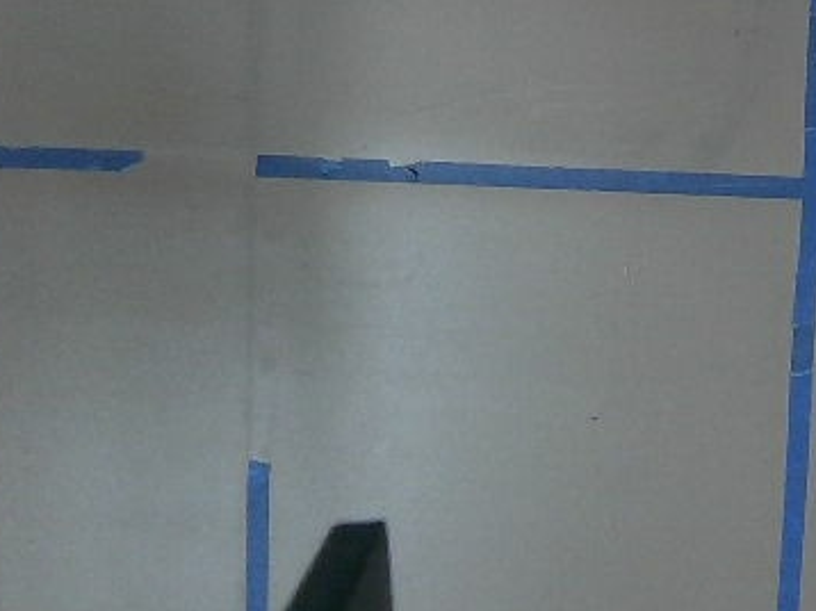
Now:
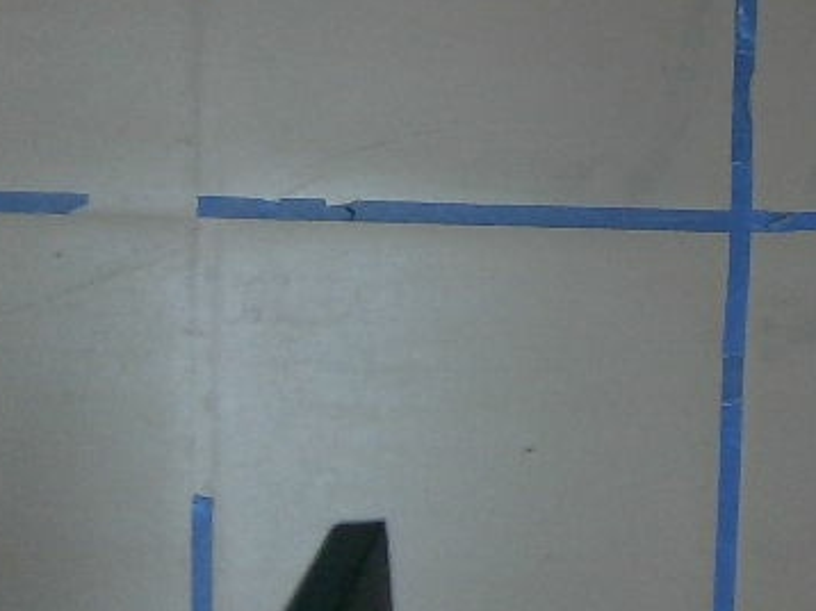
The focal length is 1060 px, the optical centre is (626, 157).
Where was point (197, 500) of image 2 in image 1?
[252, 465]
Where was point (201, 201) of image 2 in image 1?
[260, 161]
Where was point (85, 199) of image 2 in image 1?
[139, 156]
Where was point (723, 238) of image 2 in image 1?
[796, 205]
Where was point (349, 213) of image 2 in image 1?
[413, 174]
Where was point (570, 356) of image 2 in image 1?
[636, 324]
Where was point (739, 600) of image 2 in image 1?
[803, 573]
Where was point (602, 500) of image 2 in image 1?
[666, 470]
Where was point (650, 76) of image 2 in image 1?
[723, 38]
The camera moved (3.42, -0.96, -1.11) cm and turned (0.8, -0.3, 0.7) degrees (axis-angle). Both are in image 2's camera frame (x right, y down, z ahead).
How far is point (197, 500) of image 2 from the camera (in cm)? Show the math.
Match in image 1: (252, 465)
Lens distortion: small
Without the rotation = (252, 465) rotated by (-0.8, 0.3, -0.7) degrees = (261, 485)
Disparity in x = 261 - 197 = 64 px
Pixels from centre = 261 - 626 = -365 px
Depth = (focal length * move right - pixels from centre * move ahead) / disparity = (1060 * 3.42 - (-365) * (-1.11)) / 64 = (3625.2 - 405.15) / 64 = 3220.05 / 64 = 50.3 cm
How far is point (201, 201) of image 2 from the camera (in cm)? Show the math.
Match in image 1: (260, 161)
Lens distortion: small
Without the rotation = (260, 161) rotated by (-0.8, 0.3, -0.7) degrees = (266, 180)
Disparity in x = 266 - 201 = 65 px
Pixels from centre = 266 - 626 = -360 px
Depth = (focal length * move right - pixels from centre * move ahead) / disparity = (1060 * 3.42 - (-360) * (-1.11)) / 65 = (3625.2 - 399.6) / 65 = 3225.6 / 65 = 49.6 cm
